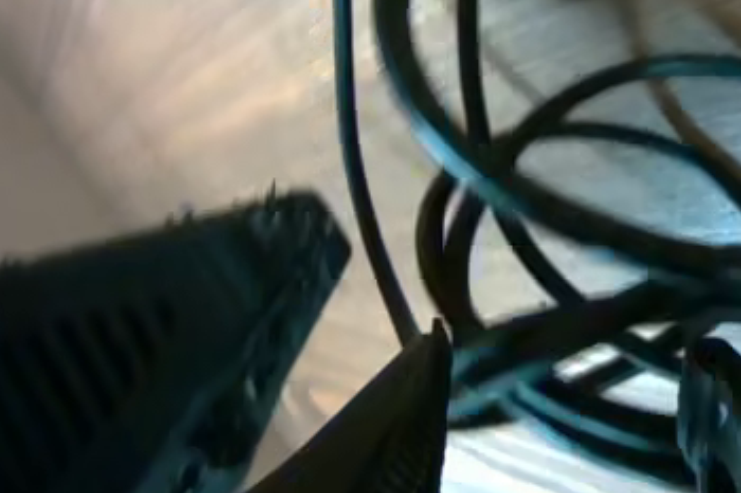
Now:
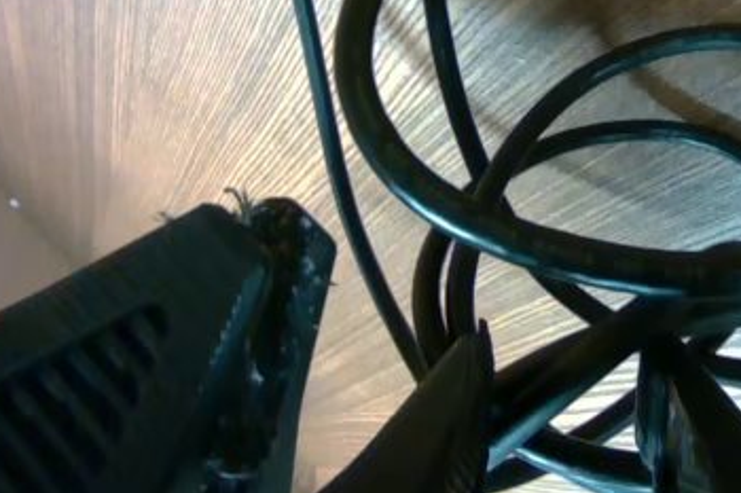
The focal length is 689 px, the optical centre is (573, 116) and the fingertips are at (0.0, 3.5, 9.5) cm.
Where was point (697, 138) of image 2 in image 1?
[686, 157]
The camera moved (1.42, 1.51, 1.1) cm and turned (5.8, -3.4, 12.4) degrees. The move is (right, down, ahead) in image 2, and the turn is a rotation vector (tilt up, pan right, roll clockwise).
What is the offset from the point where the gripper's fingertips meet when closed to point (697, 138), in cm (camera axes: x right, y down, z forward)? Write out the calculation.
Same point in image 1: (686, 157)
Lens distortion: small
With the camera's turn undone = (686, 157) rotated by (-5.8, 3.4, -12.4) degrees = (743, 198)
Parallax in y = 198 - 138 = 60 px
Pixels from centre = 198 - 116 = 82 px
Depth = (focal length * move down - pixels from centre * move ahead) / parallax = (689 * 1.51 - 82 * 1.1) / 60 = (1040.39 - 90.2) / 60 = 950.19 / 60 = 15.8 cm
Right of the camera = (x - centre x) * depth / focal length = (697 - 573) * 15.8 / 689 = 2.8 cm
Down from the camera = (y - centre y) * depth / focal length = (138 - 116) * 15.8 / 689 = 0.5 cm
From the fingertips = (right, down, depth) - fingertips = (2.8, 0.5, 15.8) - (0.0, 3.5, 9.5) = (2.8, -3.0, 6.3) cm
Is that point where the fingertips would close? no
